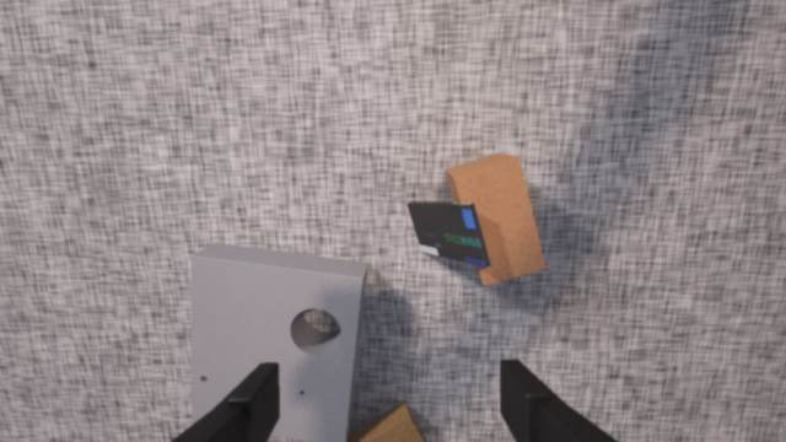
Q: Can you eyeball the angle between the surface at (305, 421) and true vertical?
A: 90°
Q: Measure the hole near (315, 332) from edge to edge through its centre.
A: 41 millimetres
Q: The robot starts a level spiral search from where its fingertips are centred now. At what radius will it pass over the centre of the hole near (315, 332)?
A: 100 millimetres
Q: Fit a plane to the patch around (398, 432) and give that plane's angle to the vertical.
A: 75°
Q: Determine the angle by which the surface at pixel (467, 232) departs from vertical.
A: 29°
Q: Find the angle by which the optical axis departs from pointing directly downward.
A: 13°
